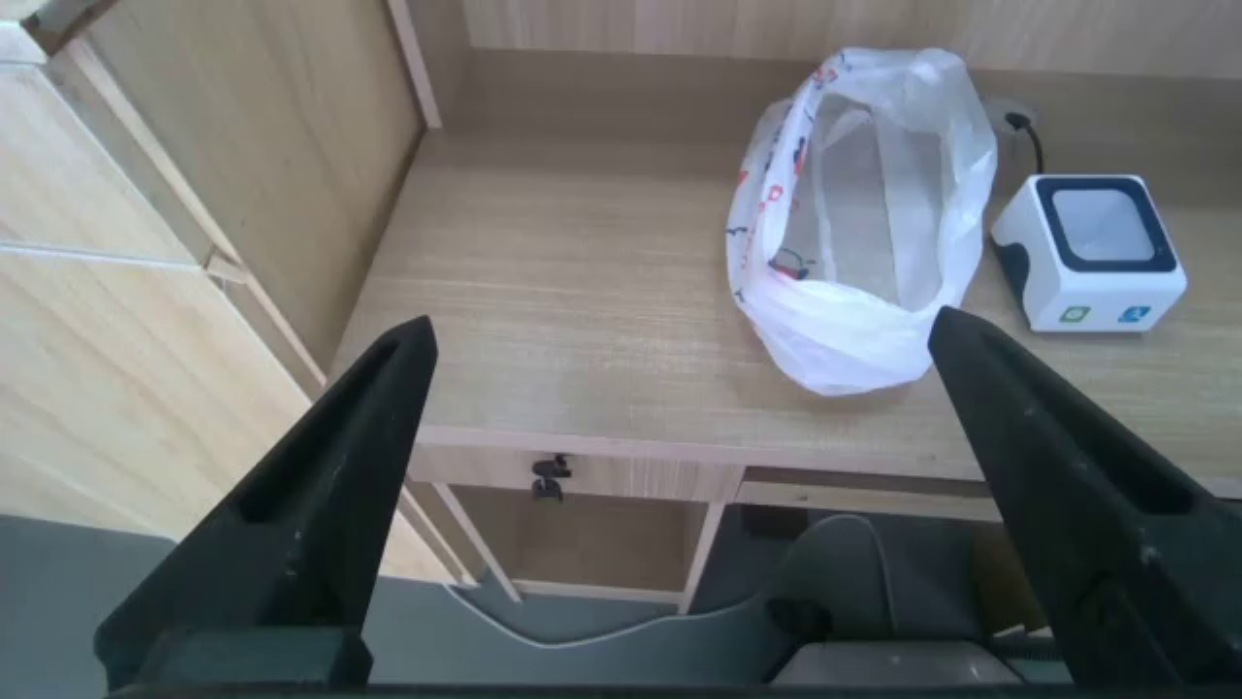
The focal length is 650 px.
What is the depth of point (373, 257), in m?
0.585
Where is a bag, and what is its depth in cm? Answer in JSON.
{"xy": [852, 204], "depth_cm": 58.0}
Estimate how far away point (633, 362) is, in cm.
49.2
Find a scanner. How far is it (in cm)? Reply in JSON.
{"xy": [1091, 245], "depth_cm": 48.0}
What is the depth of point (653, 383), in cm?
48.2
